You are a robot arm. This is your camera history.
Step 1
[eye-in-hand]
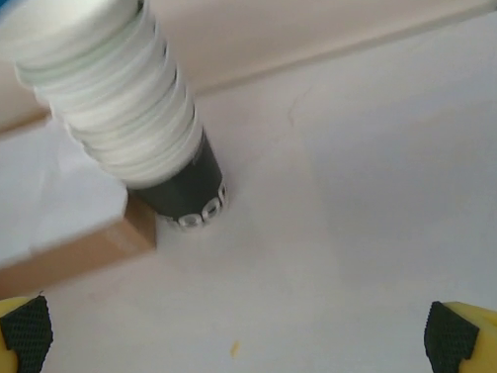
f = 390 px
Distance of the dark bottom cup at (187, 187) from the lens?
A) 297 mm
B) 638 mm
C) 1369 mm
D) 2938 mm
A) 297 mm
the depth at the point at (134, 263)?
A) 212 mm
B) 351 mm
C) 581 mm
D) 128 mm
B) 351 mm
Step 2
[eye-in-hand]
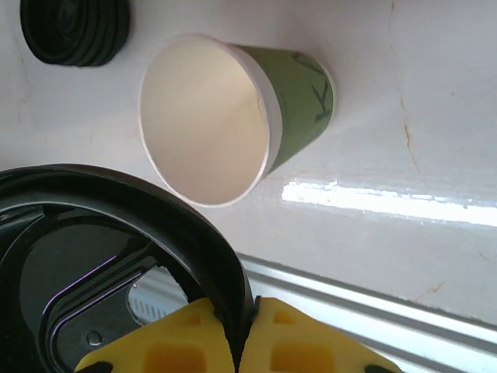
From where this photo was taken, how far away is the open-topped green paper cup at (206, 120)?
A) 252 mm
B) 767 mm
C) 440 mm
A) 252 mm
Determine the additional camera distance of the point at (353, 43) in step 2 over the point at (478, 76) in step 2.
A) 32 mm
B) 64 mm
A) 32 mm
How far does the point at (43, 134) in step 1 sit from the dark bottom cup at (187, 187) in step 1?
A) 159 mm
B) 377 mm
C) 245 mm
C) 245 mm
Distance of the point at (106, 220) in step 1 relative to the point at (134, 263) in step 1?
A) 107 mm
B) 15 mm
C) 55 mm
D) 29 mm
C) 55 mm
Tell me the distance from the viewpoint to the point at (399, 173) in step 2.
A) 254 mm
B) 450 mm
A) 254 mm
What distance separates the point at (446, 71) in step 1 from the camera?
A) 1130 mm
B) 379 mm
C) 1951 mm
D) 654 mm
B) 379 mm
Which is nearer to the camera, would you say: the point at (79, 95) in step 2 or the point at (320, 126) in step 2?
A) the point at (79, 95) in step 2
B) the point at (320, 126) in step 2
B) the point at (320, 126) in step 2
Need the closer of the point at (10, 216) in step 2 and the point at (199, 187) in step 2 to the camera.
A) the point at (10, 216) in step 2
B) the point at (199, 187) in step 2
A) the point at (10, 216) in step 2
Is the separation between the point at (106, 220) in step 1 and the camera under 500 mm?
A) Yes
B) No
A) Yes
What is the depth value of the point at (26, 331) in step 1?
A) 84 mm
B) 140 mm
A) 84 mm
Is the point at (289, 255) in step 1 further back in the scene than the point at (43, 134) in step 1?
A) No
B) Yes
A) No
